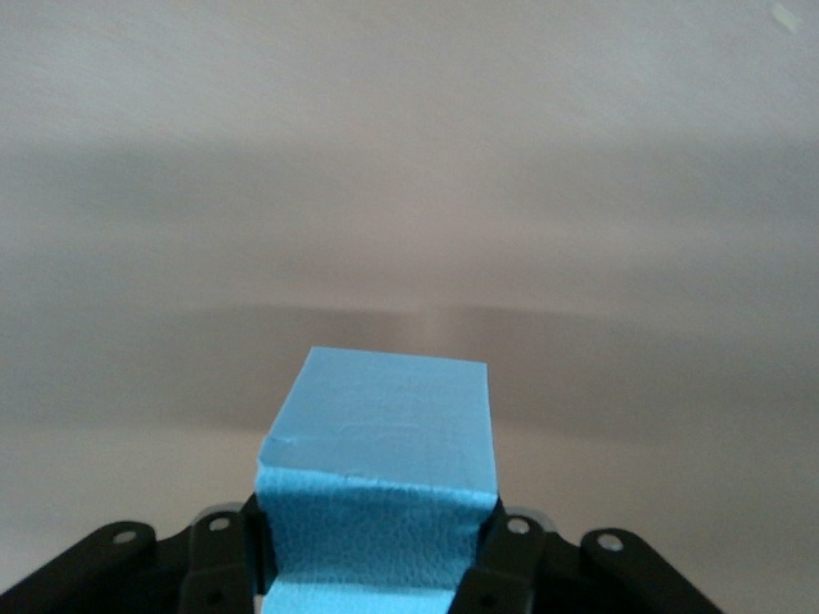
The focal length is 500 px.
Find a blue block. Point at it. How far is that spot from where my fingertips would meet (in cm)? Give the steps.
Where the fingertips would meet: at (382, 499), depth ≈ 16.4 cm
Blue block: at (376, 482), depth ≈ 11.8 cm
Forward = object depth − fingertip depth = 11.8 − 16.4 = -4.6 cm
Right of the fingertips ≈ 0.2 cm
Down from the fingertips ≈ -2.1 cm
Total distance = √(forward² + right² + down²) = √((-4.6)² + 0.2² + (-2.1)²) = 5.1 cm
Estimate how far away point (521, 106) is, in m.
0.199
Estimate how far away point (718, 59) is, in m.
0.189
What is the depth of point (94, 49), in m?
0.200
